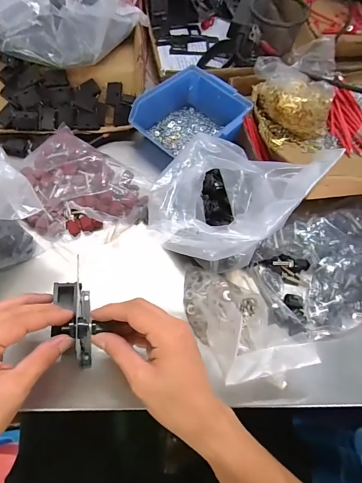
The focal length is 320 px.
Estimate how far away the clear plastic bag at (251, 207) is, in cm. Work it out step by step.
Edge pixels: (149, 227), (343, 151)
True span ≈ 22.9 cm
Apparent span = √((343 − 149)² + (227 − 151)²) = 208 px
Distance from the camera = focal length × true span ÷ apparent span = 320 × 22.9 ÷ 208 = 35.2 cm
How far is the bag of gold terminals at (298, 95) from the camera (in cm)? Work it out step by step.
Edge pixels: (315, 39), (315, 152)
True span ≈ 17.0 cm
Apparent span = 152 − 39 = 113 px
Distance from the camera = focal length × true span ÷ apparent span = 320 × 17.0 ÷ 113 = 48.1 cm
